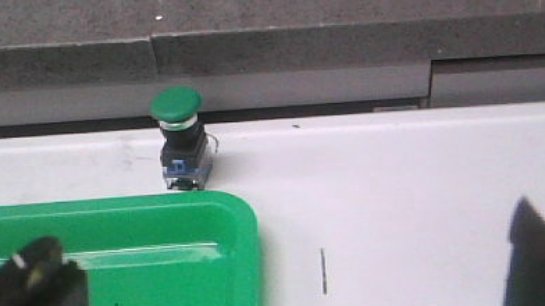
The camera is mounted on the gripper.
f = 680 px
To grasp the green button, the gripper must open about 35 mm.
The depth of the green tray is 466 mm.
